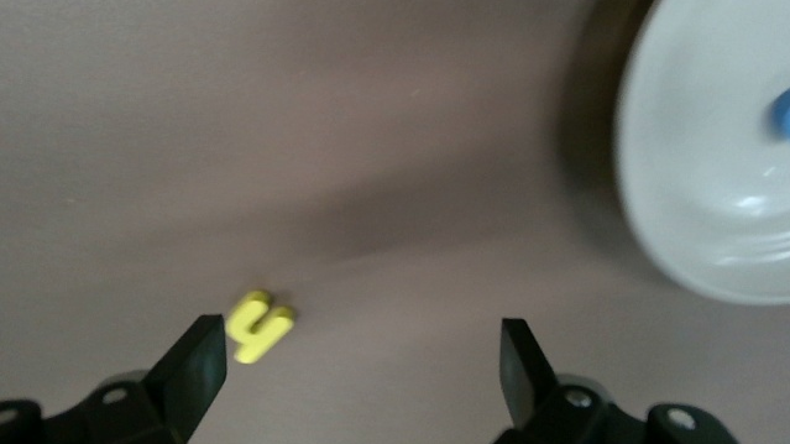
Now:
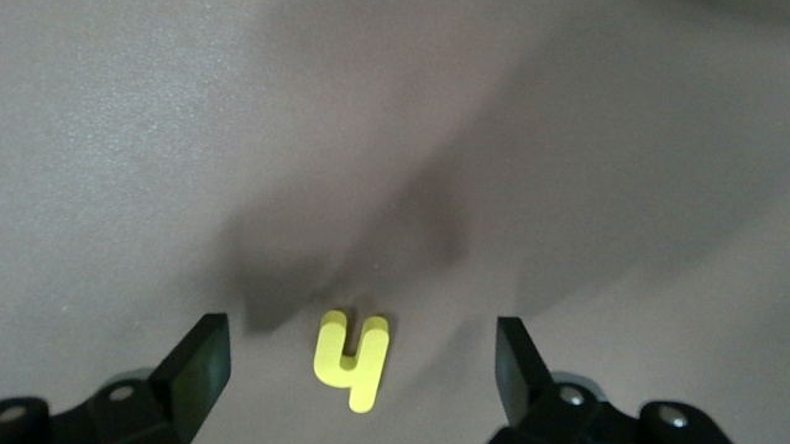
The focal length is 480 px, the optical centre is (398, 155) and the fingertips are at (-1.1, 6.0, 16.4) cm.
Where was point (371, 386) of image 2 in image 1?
[263, 347]
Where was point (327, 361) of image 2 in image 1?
[238, 324]
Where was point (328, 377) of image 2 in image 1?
[236, 332]
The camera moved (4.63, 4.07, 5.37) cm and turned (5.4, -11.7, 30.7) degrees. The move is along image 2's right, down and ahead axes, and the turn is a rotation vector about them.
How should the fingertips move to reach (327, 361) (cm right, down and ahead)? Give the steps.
In image 1: (238, 324)
Lens distortion: small
Corrected for the turn = (238, 324) rotated by (-5.4, 11.7, -30.7) degrees = (453, 404)
Parallax in x = 453 - 327 = 126 px
Pixels from centre = 453 - 398 = 55 px
Depth = (focal length * move right - pixels from centre * move ahead) / parallax = (480 * 4.63 - 55 * 5.37) / 126 = (2222.4 - 295.35) / 126 = 1927.05 / 126 = 15.3 cm
Right of the camera = (x - centre x) * depth / focal length = (327 - 398) * 15.3 / 480 = -2.3 cm
Down from the camera = (y - centre y) * depth / focal length = (361 - 155) * 15.3 / 480 = 6.6 cm
From the fingertips = (right, down, depth) - fingertips = (-2.3, 6.6, 15.3) - (-1.1, 6.0, 16.4) = (-1.2, 0.6, -1.1) cm
Is that point where the fingertips would close? yes
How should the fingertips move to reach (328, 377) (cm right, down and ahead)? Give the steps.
In image 1: (236, 332)
Lens distortion: small
Corrected for the turn = (236, 332) rotated by (-5.4, 11.7, -30.7) degrees = (455, 412)
Parallax in x = 455 - 328 = 127 px
Pixels from centre = 455 - 398 = 57 px
Depth = (focal length * move right - pixels from centre * move ahead) / parallax = (480 * 4.63 - 57 * 5.37) / 127 = (2222.4 - 306.09) / 127 = 1916.31 / 127 = 15.1 cm
Right of the camera = (x - centre x) * depth / focal length = (328 - 398) * 15.1 / 480 = -2.2 cm
Down from the camera = (y - centre y) * depth / focal length = (377 - 155) * 15.1 / 480 = 7.0 cm
From the fingertips = (right, down, depth) - fingertips = (-2.2, 7.0, 15.1) - (-1.1, 6.0, 16.4) = (-1.1, 1.0, -1.3) cm
Is that point where the fingertips would close? yes
